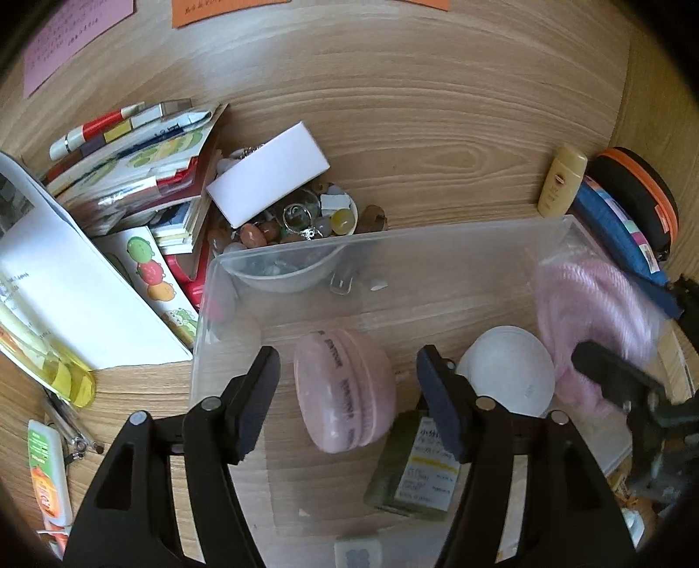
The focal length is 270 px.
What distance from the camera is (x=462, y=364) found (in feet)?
0.459

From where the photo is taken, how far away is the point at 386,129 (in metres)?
0.202

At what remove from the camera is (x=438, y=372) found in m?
0.092

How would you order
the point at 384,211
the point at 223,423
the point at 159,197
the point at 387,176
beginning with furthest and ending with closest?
the point at 384,211 → the point at 387,176 → the point at 159,197 → the point at 223,423

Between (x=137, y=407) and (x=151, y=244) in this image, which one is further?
(x=137, y=407)

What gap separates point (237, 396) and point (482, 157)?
293 mm

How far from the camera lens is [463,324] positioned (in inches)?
7.41

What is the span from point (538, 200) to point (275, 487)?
1.389 feet

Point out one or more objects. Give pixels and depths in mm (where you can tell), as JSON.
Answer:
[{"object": "yellow bottle", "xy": [562, 179], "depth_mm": 224}, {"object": "black-and-orange case", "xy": [642, 192]}, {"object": "green labelled bottle", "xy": [415, 472]}, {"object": "white box", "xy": [269, 175], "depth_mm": 143}, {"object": "blue pouch", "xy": [621, 236]}, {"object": "pink macaron-shaped case", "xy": [345, 393]}]

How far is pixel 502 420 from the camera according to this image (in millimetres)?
64

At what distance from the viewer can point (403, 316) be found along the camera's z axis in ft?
0.639

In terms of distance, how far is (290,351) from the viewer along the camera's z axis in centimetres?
18.1

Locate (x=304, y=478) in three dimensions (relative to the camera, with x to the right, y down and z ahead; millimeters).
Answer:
(-27, 116, 127)

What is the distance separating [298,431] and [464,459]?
0.375 feet

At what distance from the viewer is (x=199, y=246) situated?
152mm

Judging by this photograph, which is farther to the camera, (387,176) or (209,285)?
(387,176)

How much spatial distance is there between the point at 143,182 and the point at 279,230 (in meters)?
0.093

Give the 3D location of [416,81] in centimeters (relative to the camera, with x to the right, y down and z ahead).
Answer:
(5.5, -16.6, 17.0)
